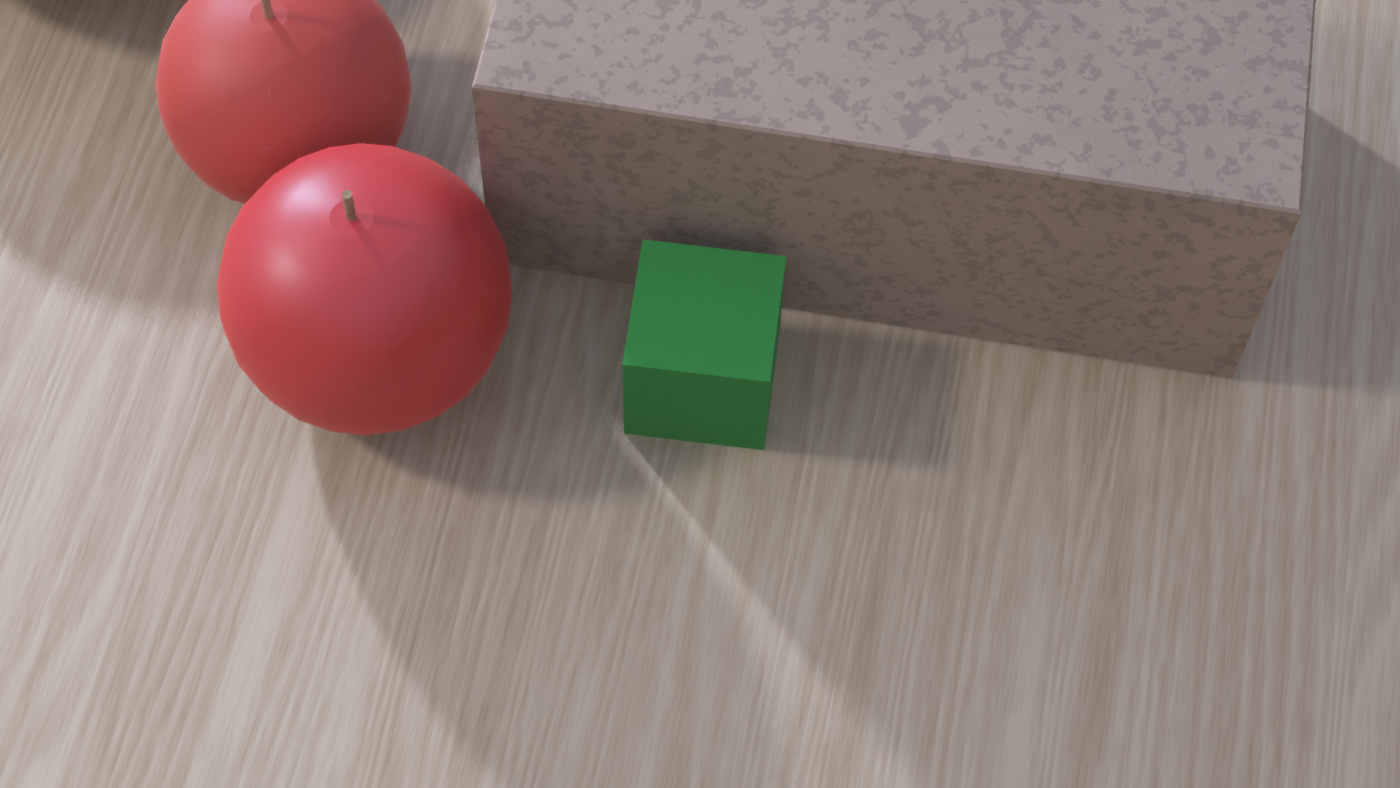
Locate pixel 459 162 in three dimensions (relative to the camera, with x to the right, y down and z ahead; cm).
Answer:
(-6.8, -6.6, 70.7)

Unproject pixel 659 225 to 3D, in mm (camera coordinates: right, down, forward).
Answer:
(-11, -45, 658)

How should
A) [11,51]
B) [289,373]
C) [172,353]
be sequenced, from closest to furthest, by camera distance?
[289,373] < [172,353] < [11,51]

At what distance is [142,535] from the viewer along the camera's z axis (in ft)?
2.131

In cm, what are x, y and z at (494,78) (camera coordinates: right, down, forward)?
(-5.1, -7.8, 61.8)

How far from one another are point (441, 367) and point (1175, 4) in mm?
207

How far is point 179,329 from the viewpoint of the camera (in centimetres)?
67.9

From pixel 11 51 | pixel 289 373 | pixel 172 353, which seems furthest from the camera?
pixel 11 51

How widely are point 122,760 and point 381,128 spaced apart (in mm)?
179

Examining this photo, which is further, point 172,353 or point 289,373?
point 172,353

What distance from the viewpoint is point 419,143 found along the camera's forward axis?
2.328 feet

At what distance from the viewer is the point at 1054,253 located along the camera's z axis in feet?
2.091

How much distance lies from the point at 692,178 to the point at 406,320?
83 mm

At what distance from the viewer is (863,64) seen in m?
0.622

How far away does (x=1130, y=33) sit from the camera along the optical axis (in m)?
0.628

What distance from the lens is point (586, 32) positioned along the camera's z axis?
2.052 ft

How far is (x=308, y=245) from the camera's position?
613 millimetres

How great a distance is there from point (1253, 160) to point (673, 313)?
0.150m

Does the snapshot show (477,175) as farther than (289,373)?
Yes

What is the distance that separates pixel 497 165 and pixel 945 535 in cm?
15.2

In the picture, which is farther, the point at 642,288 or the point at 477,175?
the point at 477,175

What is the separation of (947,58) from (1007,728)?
0.169 meters

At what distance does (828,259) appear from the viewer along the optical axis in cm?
65.9
